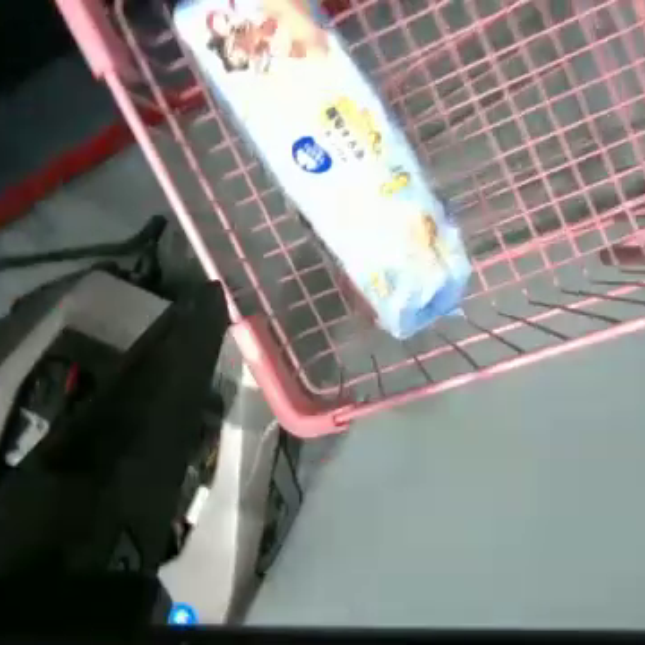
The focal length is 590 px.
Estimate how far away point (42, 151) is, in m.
0.964
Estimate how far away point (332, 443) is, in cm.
95.8
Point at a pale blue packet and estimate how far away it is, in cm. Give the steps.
Location: (296, 95)
Edges: (279, 185), (385, 108)
Span in pixels = sqrt((385 - 279)^2 + (185 - 108)^2) = 131 px
Actual span: about 7.8 cm
Distance from the camera = focal length * actual span / span in pixels = 590 * 7.8 / 131 = 35.1 cm
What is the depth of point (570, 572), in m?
1.004
